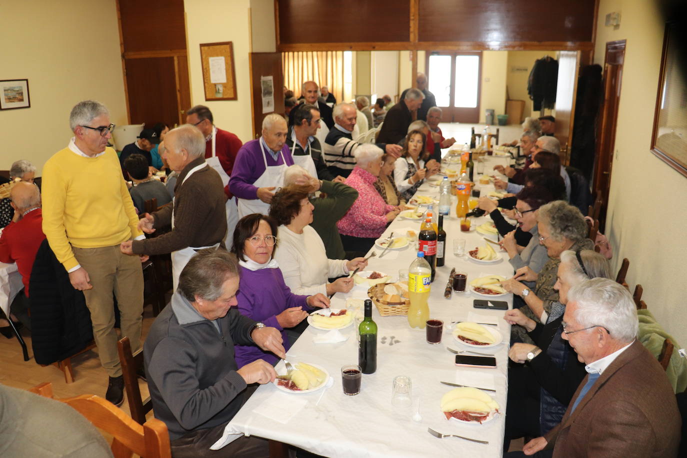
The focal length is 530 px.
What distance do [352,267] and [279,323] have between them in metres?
0.82

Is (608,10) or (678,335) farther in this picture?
(608,10)

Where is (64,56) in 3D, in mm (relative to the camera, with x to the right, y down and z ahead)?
(-4074, -2513, 7777)

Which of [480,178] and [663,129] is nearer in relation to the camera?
[663,129]

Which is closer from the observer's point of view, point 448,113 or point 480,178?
point 480,178

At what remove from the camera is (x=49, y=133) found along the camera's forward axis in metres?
7.64

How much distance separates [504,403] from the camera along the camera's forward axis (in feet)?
6.45

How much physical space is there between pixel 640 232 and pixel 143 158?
163 inches

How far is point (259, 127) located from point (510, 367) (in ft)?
16.4

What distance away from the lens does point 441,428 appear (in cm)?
183

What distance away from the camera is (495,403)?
6.36 ft

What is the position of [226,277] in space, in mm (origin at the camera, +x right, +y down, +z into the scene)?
(-457, 191, 2086)

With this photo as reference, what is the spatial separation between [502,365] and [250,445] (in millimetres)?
1094

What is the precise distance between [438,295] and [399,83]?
49.4 ft

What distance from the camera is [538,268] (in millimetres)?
3281

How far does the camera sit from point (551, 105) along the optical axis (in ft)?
32.2

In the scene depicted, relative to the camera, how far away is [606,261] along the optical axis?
2.36 m

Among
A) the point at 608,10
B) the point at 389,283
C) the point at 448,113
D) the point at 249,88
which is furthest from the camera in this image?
the point at 448,113

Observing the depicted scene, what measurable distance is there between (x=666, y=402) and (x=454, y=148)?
7044 millimetres

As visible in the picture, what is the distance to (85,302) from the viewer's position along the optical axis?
3605 mm

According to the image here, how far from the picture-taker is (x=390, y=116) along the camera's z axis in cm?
694

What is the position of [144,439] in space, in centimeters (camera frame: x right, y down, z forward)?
(-60, 64, 161)

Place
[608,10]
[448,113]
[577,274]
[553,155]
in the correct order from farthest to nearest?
[448,113], [608,10], [553,155], [577,274]
